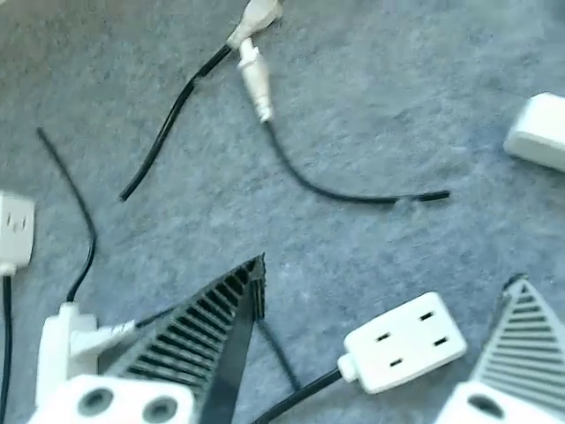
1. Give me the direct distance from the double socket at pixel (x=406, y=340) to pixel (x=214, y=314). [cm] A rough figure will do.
roughly 12 centimeters
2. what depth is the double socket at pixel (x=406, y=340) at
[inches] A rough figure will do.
I'd say 7 inches.
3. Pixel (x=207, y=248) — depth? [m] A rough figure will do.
Its depth is about 0.27 meters.
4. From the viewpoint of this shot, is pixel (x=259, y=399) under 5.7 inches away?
No
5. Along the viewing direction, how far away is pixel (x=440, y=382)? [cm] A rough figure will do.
Close to 20 centimeters.
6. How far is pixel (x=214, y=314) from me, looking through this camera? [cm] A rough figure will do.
I'd say 10 centimeters.
